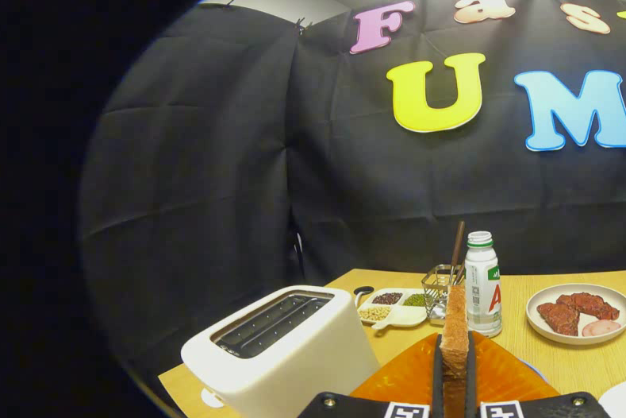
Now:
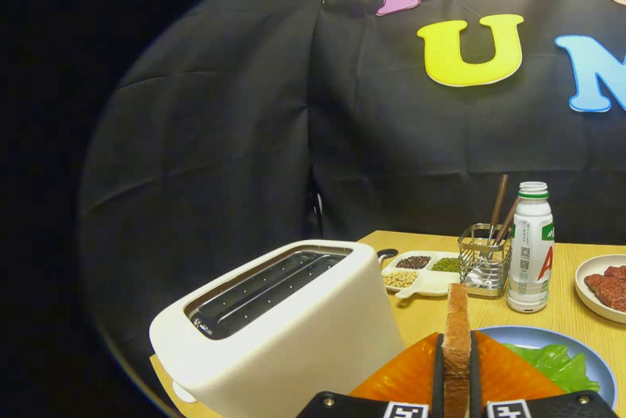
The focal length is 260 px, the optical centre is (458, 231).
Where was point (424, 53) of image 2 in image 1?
[393, 97]
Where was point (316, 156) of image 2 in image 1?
[295, 197]
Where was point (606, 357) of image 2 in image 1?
[549, 374]
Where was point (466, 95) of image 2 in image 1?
[431, 139]
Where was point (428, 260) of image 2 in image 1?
[399, 296]
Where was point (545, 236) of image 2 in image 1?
[491, 277]
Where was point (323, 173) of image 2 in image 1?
[302, 214]
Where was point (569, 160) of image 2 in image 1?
[526, 199]
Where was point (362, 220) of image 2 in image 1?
[339, 258]
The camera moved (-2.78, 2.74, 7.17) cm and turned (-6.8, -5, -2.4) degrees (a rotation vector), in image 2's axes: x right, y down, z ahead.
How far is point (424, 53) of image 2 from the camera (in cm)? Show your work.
In image 1: (393, 97)
Lens distortion: too large to triangulate
Depth ≈ 59.5 cm
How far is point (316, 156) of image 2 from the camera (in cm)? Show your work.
In image 1: (295, 197)
Lens distortion: too large to triangulate
Depth ≈ 77.8 cm
